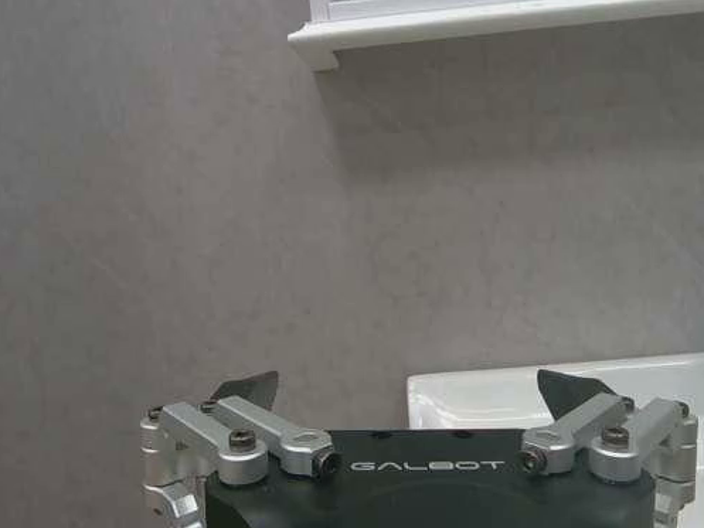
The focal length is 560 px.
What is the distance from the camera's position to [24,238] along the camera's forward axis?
2.322ft

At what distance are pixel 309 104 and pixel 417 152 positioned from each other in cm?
13.6

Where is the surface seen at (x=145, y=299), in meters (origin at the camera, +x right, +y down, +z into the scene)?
(-0.255, 0.044, 0.702)

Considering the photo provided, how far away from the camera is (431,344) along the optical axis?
0.67m

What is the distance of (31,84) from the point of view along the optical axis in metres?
0.68

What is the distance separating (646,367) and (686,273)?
0.389 feet

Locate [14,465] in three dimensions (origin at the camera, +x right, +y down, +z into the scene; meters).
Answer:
(-0.447, 0.267, 0.762)

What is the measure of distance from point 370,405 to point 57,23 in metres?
0.59

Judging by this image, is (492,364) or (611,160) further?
(492,364)

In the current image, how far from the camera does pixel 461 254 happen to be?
65.0cm

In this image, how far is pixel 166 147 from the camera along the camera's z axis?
2.193 feet

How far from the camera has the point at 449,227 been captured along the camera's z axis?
2.118 ft

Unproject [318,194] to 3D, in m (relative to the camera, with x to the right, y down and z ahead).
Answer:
(-0.039, -0.082, 0.656)

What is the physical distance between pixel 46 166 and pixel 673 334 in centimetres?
78.0

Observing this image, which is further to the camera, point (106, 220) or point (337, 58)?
point (106, 220)

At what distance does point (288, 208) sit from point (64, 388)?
0.38m

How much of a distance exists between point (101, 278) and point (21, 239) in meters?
0.11

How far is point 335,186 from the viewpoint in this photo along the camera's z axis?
653 millimetres

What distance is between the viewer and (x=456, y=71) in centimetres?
61.6

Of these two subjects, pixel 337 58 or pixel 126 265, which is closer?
pixel 337 58

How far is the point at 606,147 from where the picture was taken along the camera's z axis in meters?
0.61
